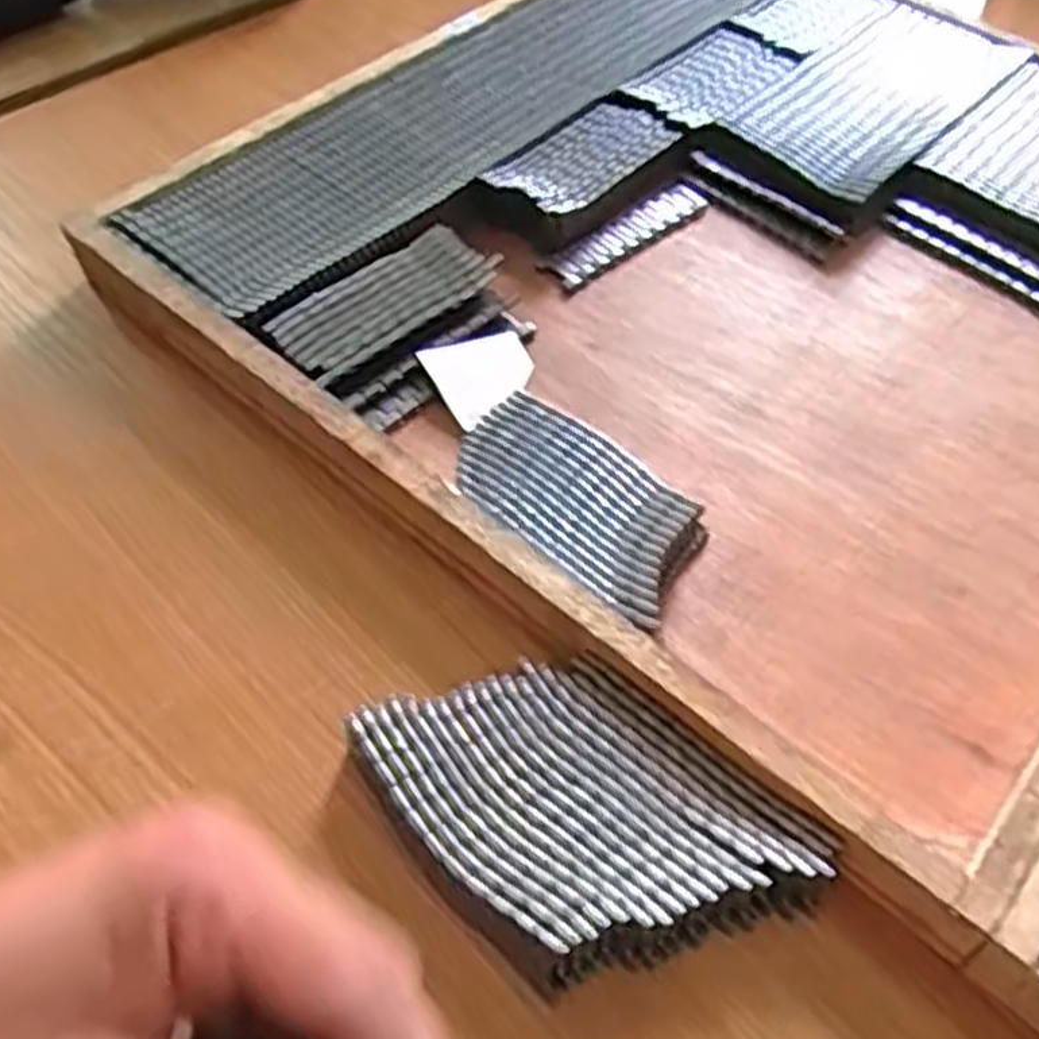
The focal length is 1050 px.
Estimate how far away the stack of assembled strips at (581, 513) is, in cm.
34.3
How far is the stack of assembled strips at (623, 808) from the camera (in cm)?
28.6
